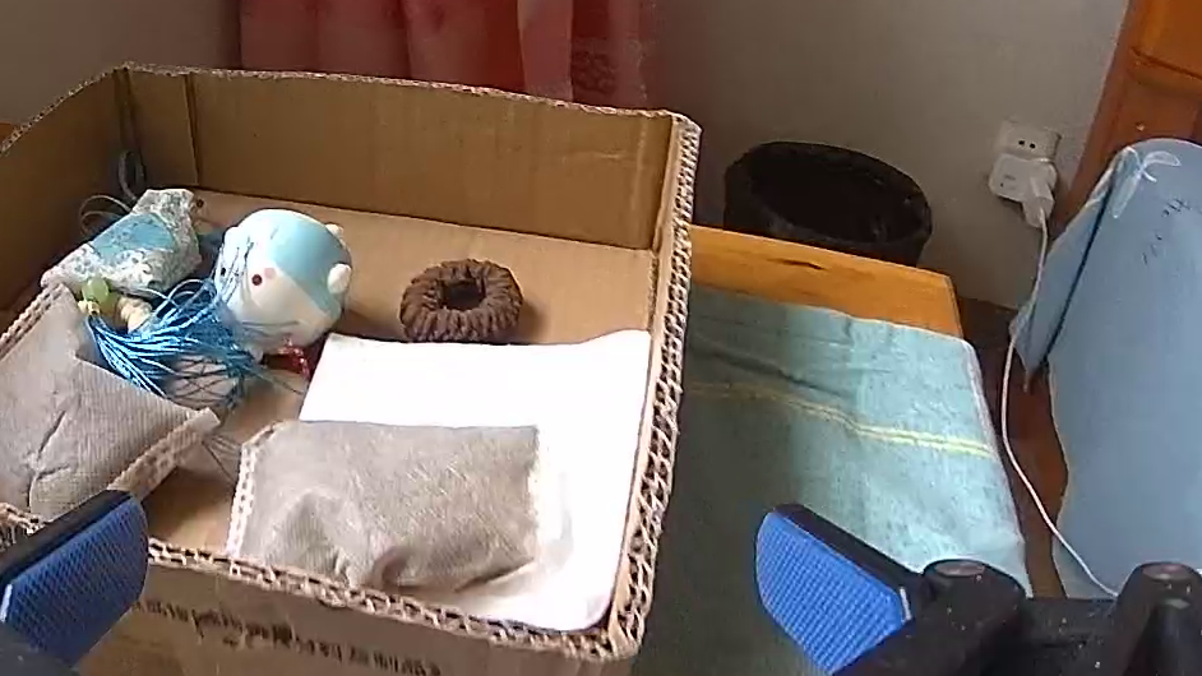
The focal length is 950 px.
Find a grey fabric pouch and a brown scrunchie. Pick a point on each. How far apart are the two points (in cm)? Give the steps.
Grey fabric pouch: pixel (392, 507), depth: about 24.0 cm
Brown scrunchie: pixel (470, 300), depth: about 34.5 cm
Difference in the image plane: about 5.6 cm
Depth difference = 34.5 - 24.0 = 10.5 cm
Straight-line distance = sqrt(difference in the image plane^2 + depth difference^2) = sqrt(5.6^2 + 10.5^2) = 11.9 cm
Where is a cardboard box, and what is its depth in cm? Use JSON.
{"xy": [426, 174], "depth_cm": 39.2}
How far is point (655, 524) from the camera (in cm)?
18.9
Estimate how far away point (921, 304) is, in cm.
38.2
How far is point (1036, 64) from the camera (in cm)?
100.6
